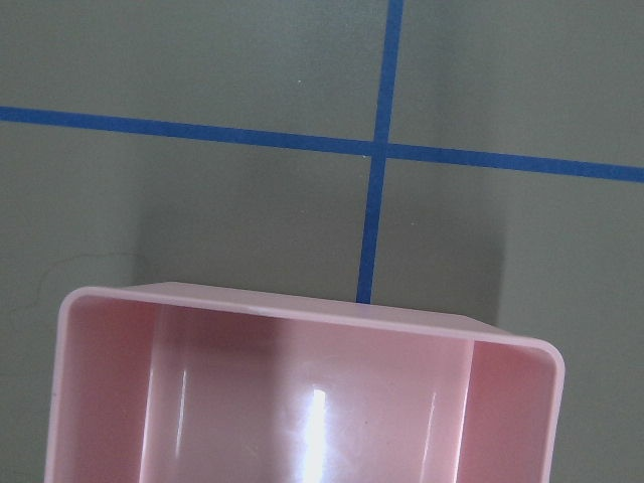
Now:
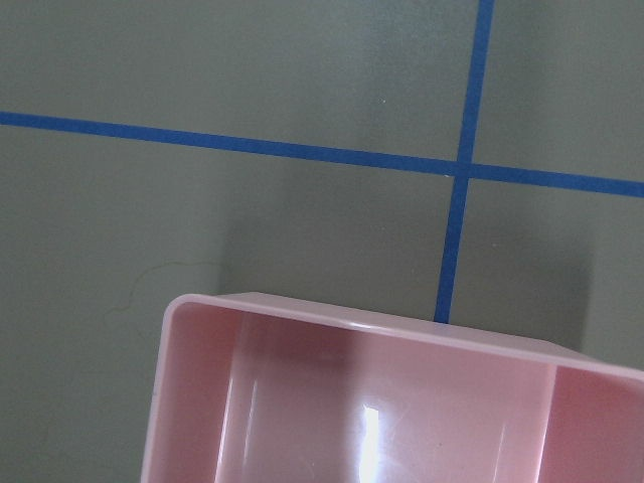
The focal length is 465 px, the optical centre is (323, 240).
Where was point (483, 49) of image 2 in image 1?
[396, 27]
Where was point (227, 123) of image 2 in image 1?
[136, 104]
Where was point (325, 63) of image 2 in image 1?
[237, 41]
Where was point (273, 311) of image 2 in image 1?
[178, 300]
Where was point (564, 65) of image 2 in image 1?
[474, 44]
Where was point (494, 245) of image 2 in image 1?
[412, 224]
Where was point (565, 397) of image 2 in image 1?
[481, 369]
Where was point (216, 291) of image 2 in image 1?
[132, 282]
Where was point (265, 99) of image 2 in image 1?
[175, 78]
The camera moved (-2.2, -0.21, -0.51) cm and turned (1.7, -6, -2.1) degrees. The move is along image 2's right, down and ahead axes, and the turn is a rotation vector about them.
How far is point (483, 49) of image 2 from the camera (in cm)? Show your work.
Same point in image 1: (396, 27)
Lens distortion: small
Without the rotation = (396, 27) rotated by (-1.7, 6, 2.1) degrees = (453, 43)
Disparity in x = 453 - 483 = -30 px
Pixels from centre = 453 - 323 = 130 px
Depth = (focal length * move right - pixels from centre * move ahead) / disparity = (465 * (-2.2) - 130 * (-0.51)) / (-30) = (-1023 - (-66.3)) / (-30) = -956.7 / (-30) = 31.9 cm
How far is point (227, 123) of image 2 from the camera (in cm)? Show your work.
Same point in image 1: (136, 104)
Lens distortion: small
Without the rotation = (136, 104) rotated by (-1.7, 6, 2.1) degrees = (196, 118)
Disparity in x = 196 - 227 = -31 px
Pixels from centre = 196 - 323 = -127 px
Depth = (focal length * move right - pixels from centre * move ahead) / disparity = (465 * (-2.2) - (-127) * (-0.51)) / (-31) = (-1023 - 64.77) / (-31) = -1087.77 / (-31) = 35.1 cm
